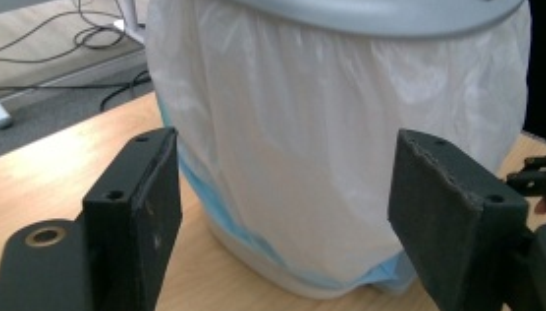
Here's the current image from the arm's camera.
am i right that the spot at pixel <305, 42> is further from camera than the spot at pixel <87, 284>
Answer yes or no.
yes
Where along the depth axis is the spot at pixel <279, 140>, counting from the camera (m)? Roughly is fine. Number only.
0.23
Does the white liner bag at <334, 128> fall at a range of less than 0.54 meters from the camera? Answer yes or no.
yes
Can you tell if the spot at pixel <246, 71> is more than 0.14 meters away from the camera? Answer yes or no.
yes
Which one is more distant from the lens: the spot at pixel <397, 65> or the spot at pixel <254, 296>?
spot at pixel <254, 296>
Depth reading at the spot at pixel <218, 258> (m)? Roughly is fine. Number only.
0.39
